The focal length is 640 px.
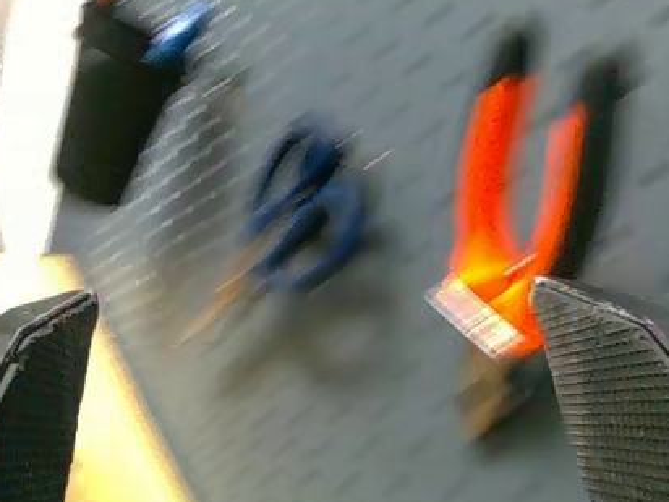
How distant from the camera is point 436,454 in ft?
0.911

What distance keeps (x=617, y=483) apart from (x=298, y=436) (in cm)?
27.9

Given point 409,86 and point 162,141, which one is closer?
point 409,86

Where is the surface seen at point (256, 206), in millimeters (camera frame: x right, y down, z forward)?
(-41, -23, 335)

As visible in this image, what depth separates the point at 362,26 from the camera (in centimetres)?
31.8

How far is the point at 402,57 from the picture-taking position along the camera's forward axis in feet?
0.975

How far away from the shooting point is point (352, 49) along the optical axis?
0.323 meters

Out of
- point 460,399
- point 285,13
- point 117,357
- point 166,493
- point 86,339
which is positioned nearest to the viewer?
point 86,339

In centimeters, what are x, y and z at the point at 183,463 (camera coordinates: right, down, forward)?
(-10.8, 15.4, 44.8)

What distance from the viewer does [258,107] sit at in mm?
385

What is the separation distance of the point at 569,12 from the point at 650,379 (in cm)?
19.5

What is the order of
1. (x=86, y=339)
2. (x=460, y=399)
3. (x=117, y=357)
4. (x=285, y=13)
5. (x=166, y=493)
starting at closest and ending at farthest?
(x=86, y=339) → (x=460, y=399) → (x=285, y=13) → (x=166, y=493) → (x=117, y=357)

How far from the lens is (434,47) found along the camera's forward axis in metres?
0.284

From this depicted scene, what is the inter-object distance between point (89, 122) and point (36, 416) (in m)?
0.338

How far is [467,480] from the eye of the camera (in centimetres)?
26.6

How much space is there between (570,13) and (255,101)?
0.653 ft

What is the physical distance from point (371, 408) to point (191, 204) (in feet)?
0.684

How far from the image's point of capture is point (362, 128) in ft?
1.039

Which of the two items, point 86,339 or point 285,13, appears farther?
point 285,13

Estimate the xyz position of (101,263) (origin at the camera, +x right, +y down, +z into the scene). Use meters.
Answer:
(-0.218, 0.011, 0.577)

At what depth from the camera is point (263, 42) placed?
384 mm

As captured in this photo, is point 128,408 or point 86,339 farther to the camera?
point 128,408

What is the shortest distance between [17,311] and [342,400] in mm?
256
